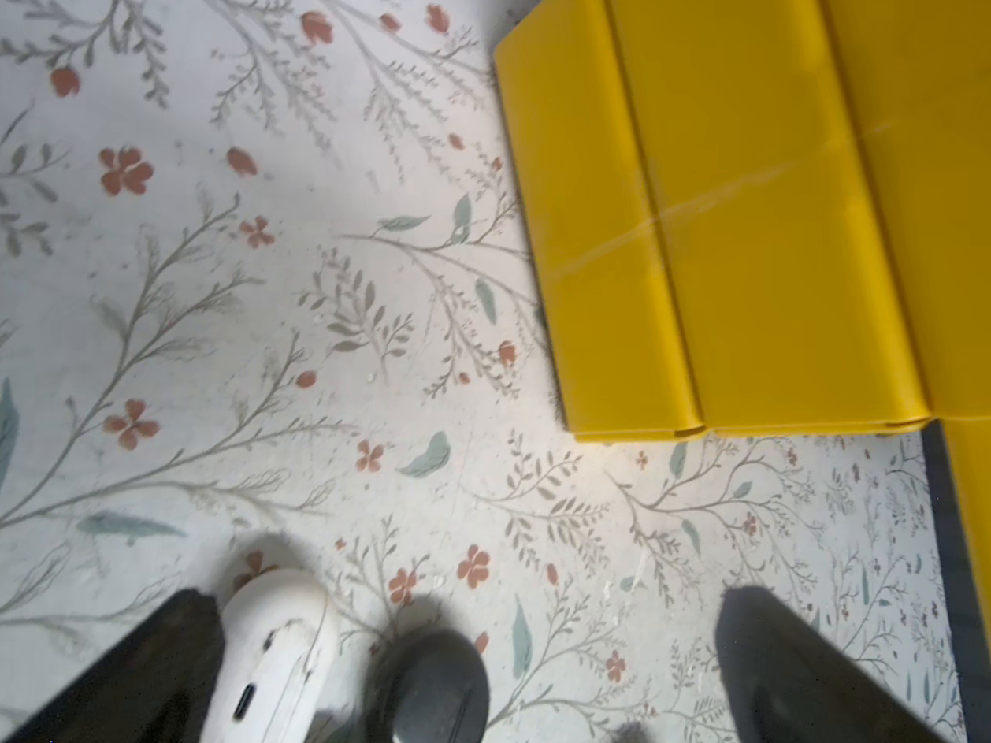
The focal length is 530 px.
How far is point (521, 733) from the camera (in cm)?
22.9
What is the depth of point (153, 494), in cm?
16.7
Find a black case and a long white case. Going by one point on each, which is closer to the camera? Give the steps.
Black case: at (428, 701), depth ≈ 18.8 cm
Long white case: at (272, 670), depth ≈ 15.7 cm
Compare the depths: 15.7 < 18.8
Closer to the camera: long white case
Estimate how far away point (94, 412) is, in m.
0.16
